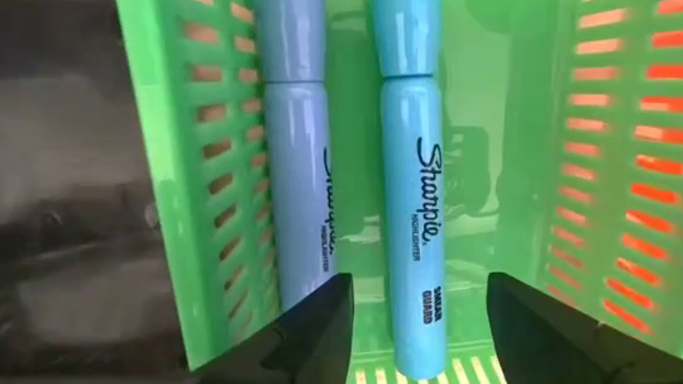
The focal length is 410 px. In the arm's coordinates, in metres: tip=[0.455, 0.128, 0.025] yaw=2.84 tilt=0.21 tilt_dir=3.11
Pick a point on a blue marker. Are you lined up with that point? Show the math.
Blue marker: pixel (415, 122)
Going straight down, the gripper lands at: (415, 280)
Error right in the image ≈ -0.001 m
Error up in the image ≈ 0.044 m
Image right, in the arm's axes = (cos(yaw), sin(yaw)) = (cos(2.84), sin(2.84)) = (-0.955, 0.297)
Image up, in the arm's axes = (-sin(yaw), cos(yaw)) = (-0.297, -0.955)
Move = error right × image right + error up × image up = -0.001 × (-0.955, 0.297) + 0.044 × (-0.297, -0.955) = (-0.012, -0.042) m
New position = tip + move = (0.455, 0.128) + (-0.012, -0.042) = (0.443, 0.086) m
Distance to move = √((-0.012)² + (-0.042)²) = 0.044 m
Lined up (within 0.02 m)? 0.044 ≥ 0.02, so no
